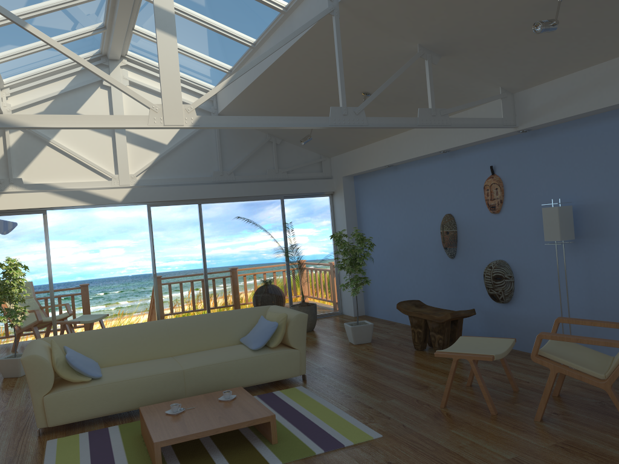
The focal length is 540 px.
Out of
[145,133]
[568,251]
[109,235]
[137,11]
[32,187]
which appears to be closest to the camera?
[568,251]

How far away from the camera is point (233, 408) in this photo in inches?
151

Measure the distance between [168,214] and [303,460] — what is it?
5.01 meters

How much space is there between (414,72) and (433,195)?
1.90 metres

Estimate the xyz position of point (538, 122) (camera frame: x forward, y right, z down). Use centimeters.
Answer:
(484, 207, -99)

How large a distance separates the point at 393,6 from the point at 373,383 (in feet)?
10.5

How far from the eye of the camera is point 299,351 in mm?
5027

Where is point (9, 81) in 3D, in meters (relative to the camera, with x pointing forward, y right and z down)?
(6.81, -3.81, -1.91)

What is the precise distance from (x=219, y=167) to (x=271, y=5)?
319 cm

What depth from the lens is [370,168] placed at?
7571 millimetres

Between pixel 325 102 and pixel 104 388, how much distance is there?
400cm

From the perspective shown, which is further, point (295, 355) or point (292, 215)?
point (292, 215)

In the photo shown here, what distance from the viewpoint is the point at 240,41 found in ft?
20.0

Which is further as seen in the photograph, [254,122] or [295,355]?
[295,355]

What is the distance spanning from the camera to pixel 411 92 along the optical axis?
5.61 meters

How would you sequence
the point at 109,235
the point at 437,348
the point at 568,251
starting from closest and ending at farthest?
the point at 568,251
the point at 437,348
the point at 109,235

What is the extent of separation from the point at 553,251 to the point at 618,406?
1.95m

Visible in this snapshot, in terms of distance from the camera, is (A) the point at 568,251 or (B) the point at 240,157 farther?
(B) the point at 240,157

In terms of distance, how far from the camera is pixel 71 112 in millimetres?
7198

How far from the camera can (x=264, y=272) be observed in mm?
8205

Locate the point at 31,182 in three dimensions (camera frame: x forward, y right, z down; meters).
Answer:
(6.99, -3.62, -0.65)

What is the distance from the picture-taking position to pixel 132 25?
252 inches

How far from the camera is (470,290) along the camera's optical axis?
242 inches
